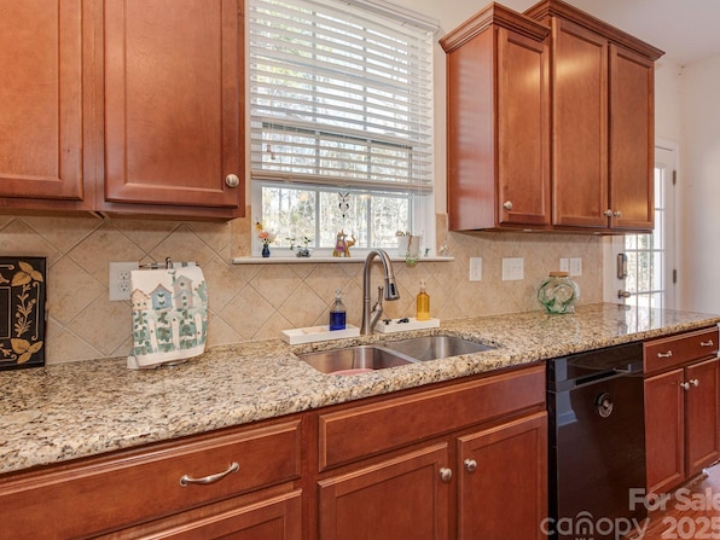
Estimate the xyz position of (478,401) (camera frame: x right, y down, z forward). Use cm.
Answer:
(38, 42, 133)

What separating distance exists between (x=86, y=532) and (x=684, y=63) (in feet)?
15.2

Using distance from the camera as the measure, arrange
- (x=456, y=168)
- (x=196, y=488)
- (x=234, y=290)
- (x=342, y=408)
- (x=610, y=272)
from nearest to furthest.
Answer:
1. (x=196, y=488)
2. (x=342, y=408)
3. (x=234, y=290)
4. (x=456, y=168)
5. (x=610, y=272)

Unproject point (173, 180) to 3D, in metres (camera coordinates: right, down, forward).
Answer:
(-0.53, -0.25, 1.19)

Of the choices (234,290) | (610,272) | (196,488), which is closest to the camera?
(196,488)

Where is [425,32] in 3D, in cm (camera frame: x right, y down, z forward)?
(33, -119, 207)

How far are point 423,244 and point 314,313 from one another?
2.29 ft

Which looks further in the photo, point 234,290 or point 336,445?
point 234,290

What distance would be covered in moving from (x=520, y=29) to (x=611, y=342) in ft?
4.74

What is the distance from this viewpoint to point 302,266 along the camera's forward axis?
1744 mm

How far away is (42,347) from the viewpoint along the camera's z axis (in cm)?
131

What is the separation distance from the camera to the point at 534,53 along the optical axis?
1957 millimetres

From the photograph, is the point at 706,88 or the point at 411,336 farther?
the point at 706,88

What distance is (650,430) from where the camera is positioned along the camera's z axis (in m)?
1.83

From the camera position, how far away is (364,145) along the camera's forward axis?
193 cm

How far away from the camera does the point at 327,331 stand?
1.67 m

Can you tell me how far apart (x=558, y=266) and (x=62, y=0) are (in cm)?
254

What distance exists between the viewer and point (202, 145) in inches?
48.0

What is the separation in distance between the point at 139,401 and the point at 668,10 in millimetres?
3562

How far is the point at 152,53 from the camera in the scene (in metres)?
1.16

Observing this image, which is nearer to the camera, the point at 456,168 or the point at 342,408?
the point at 342,408

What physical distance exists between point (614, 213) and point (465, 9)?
1349 millimetres

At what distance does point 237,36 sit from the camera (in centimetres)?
127
